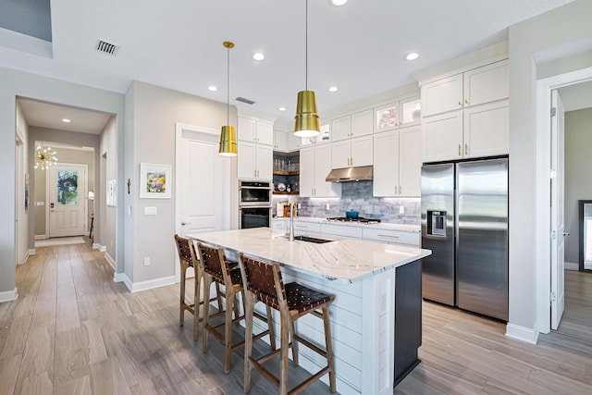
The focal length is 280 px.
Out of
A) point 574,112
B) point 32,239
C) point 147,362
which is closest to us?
point 147,362

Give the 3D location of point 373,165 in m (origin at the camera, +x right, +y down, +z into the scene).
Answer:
(1.24, -0.52, 4.46)

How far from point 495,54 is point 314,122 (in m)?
2.40

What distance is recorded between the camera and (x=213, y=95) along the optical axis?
4.42 metres

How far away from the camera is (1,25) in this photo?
308 centimetres

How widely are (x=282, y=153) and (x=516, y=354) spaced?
16.1ft

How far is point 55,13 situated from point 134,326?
9.88 feet

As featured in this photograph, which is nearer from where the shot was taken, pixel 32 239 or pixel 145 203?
pixel 145 203

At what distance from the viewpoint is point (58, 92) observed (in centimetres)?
380

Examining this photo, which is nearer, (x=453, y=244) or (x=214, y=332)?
(x=214, y=332)

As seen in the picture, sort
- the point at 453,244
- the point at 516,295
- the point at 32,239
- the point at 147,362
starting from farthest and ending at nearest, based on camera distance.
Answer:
the point at 32,239
the point at 453,244
the point at 516,295
the point at 147,362

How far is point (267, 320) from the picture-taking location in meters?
2.32

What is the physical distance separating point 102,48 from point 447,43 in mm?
3711

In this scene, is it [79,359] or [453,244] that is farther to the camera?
[453,244]

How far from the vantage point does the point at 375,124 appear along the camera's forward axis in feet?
14.6

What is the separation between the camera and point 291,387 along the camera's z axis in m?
1.94

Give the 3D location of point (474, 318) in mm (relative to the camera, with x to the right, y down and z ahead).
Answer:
(1950, 1320, 3020)

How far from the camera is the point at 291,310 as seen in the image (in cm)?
164

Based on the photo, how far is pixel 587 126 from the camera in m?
4.77

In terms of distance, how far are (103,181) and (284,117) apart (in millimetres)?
4860

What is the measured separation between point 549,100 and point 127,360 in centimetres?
442

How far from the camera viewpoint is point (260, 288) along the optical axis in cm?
178

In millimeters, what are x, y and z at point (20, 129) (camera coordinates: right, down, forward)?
(-4693, -1167, 4727)
